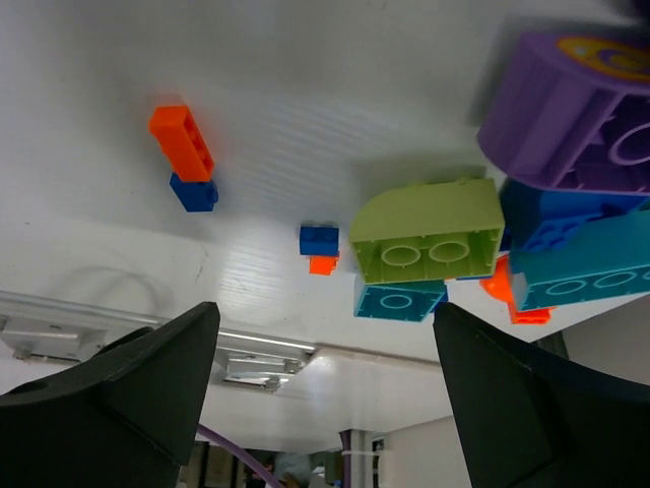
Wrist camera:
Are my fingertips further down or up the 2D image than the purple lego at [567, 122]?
In the 2D image, the fingertips appear further down.
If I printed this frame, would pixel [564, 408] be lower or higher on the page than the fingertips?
In the frame, pixel [564, 408] appears lower than the fingertips.
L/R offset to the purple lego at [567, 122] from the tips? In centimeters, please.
For the fingers to line up with the purple lego at [567, 122], the hand should shift 5.5 cm to the right.
